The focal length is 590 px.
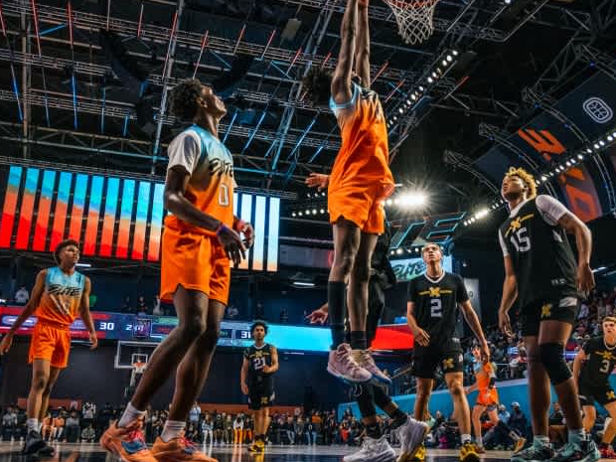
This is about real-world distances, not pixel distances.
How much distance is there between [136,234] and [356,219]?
17.3 m

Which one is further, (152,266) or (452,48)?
(152,266)

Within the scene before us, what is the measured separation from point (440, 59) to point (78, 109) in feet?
34.2

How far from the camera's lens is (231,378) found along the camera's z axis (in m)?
23.9

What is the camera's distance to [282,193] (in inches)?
862

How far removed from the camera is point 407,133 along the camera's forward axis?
1667 cm

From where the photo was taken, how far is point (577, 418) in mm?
3776

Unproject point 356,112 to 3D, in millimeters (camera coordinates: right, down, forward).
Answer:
(291, -713, 3544)

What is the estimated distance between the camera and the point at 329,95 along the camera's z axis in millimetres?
3684

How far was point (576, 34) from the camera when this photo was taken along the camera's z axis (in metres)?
13.4

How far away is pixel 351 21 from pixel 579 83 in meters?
14.4

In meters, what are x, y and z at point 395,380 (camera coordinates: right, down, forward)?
(3.10, 5.23, 21.10)

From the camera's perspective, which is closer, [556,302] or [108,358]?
[556,302]

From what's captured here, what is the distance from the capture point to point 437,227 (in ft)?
71.3

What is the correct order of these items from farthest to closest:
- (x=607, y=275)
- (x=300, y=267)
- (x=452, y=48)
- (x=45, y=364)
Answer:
(x=300, y=267)
(x=607, y=275)
(x=452, y=48)
(x=45, y=364)

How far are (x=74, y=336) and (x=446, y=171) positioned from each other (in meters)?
14.0

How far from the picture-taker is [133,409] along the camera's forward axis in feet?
10.0

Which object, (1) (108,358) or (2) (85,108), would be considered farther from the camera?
(1) (108,358)

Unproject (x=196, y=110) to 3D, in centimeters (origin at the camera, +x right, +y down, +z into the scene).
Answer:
(-64, -69, 337)

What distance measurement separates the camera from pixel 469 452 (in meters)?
4.17

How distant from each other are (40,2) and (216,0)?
468 centimetres

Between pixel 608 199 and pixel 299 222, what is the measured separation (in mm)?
12496

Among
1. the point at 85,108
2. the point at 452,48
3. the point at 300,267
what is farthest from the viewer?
the point at 300,267
